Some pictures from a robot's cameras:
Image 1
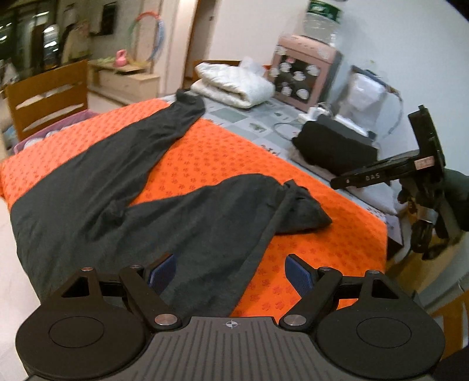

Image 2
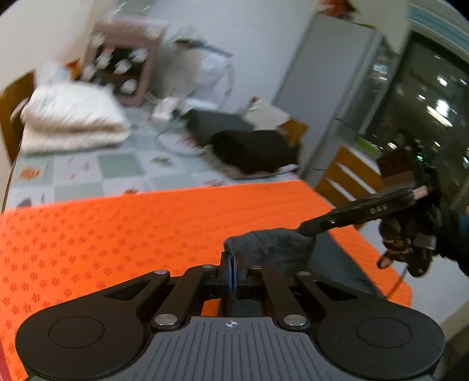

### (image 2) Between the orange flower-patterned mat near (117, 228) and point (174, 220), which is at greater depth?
Point (174, 220)

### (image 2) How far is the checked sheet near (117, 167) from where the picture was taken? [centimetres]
40.9 cm

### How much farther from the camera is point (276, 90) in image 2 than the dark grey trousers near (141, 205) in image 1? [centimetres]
113.6 cm

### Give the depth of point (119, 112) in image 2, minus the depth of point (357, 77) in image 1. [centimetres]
-18.1 cm

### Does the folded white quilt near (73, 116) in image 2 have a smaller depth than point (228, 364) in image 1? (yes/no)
No

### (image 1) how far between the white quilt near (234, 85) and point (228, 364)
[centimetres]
76.9 cm

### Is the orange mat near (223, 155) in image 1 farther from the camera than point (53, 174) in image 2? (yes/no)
Yes

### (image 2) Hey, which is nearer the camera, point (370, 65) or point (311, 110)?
Point (370, 65)

